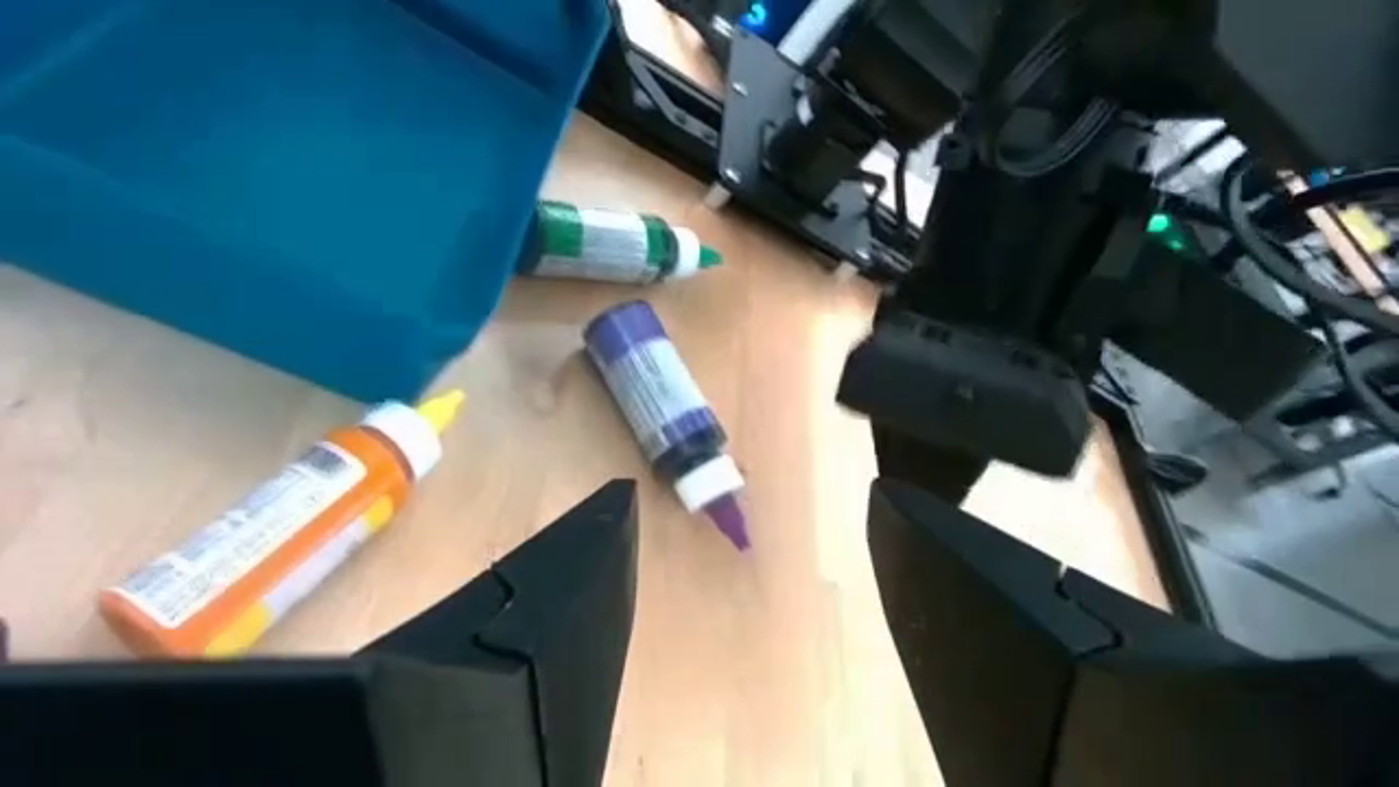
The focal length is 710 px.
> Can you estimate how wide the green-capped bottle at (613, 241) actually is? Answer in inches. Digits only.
1.4
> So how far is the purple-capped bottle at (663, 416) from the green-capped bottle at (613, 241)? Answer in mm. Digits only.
93
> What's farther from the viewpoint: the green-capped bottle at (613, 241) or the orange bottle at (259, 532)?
green-capped bottle
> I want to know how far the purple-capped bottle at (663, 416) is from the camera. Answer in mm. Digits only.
308
